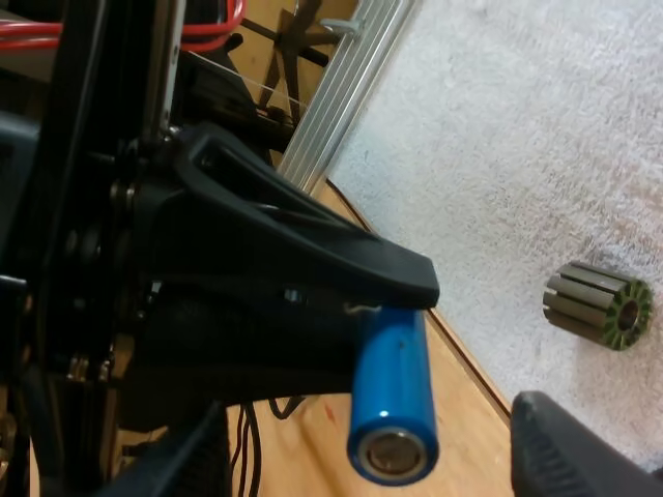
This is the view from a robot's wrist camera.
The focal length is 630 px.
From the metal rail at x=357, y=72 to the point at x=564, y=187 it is 0.287 meters.
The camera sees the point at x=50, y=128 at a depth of 0.130 meters.
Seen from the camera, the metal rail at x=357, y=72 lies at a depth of 0.626 meters.
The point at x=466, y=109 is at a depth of 0.502 meters.
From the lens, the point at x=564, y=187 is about 0.408 meters away.
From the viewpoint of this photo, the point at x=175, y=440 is 0.095 meters away.
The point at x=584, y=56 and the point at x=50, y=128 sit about 0.377 meters from each other.
